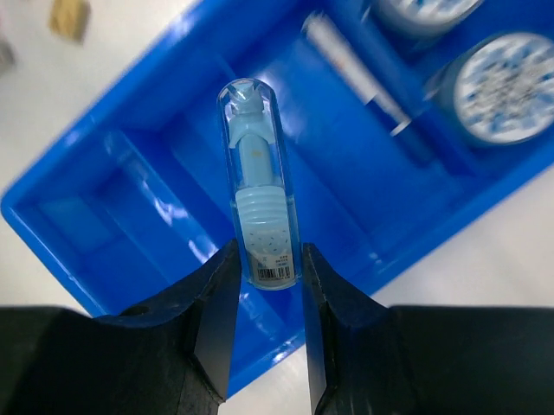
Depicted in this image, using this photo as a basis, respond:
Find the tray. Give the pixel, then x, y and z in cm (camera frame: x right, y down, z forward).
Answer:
(79, 165), at (-14.2, -2.7, 23.2)

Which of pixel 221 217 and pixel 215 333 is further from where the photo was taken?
pixel 221 217

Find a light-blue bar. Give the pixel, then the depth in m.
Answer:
(258,191), 0.138 m

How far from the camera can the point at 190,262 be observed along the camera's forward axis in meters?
0.30

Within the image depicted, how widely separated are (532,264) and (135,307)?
1.030ft

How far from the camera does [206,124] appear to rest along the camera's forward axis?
277mm

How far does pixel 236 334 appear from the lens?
300 millimetres

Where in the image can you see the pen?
[355,73]

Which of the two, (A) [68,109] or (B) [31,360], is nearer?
(B) [31,360]

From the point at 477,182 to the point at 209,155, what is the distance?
0.649ft

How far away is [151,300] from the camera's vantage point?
84 millimetres

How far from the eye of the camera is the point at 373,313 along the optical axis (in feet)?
0.24

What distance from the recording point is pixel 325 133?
272mm

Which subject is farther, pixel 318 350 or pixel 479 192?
pixel 479 192

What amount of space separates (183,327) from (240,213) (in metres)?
0.07

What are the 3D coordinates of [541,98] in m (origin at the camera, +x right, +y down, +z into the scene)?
(0.145, -0.060, 0.189)

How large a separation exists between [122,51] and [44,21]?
0.231 ft

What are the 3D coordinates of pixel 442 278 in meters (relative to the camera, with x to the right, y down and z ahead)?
(0.134, 0.063, 0.286)

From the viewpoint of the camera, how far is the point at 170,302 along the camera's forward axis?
0.266ft

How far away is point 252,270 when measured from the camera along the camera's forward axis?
0.15 meters
